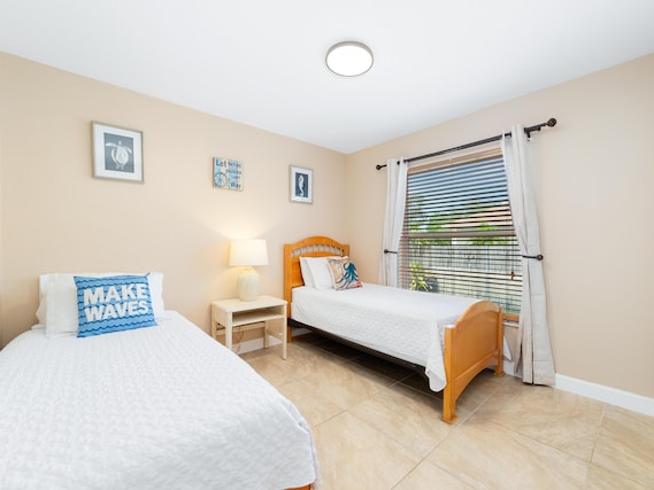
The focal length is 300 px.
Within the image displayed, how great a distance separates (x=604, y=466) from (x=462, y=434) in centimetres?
67

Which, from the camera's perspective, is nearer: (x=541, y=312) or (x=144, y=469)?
(x=144, y=469)

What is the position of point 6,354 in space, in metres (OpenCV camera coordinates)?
(-1.58, 0.54, 1.55)

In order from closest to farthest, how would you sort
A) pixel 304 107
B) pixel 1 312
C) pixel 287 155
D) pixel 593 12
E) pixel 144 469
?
1. pixel 144 469
2. pixel 593 12
3. pixel 1 312
4. pixel 304 107
5. pixel 287 155

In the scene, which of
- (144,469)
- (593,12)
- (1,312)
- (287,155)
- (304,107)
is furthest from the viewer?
(287,155)

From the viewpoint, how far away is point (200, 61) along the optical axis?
211 centimetres

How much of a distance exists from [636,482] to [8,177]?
3996mm

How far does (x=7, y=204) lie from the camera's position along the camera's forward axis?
6.87 feet

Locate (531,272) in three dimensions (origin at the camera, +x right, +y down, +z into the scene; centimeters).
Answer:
(165, 22, 234)

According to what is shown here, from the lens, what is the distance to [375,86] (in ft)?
7.83

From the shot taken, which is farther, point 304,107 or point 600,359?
point 304,107

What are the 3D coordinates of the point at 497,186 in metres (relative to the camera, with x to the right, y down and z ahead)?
(1.55, -0.54, 2.66)

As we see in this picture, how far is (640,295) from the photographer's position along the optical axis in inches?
76.2

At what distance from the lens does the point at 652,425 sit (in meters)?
1.78

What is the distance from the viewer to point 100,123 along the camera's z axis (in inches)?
93.8

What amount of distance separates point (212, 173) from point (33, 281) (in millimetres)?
1538

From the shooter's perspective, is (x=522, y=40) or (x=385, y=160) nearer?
(x=522, y=40)

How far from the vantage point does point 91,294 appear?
1.91 meters

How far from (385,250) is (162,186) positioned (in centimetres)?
236

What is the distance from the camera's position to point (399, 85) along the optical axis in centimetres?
237

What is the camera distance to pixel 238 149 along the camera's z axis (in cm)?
313

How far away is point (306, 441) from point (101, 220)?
2.31 m

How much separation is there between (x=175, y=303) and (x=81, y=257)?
0.77 m
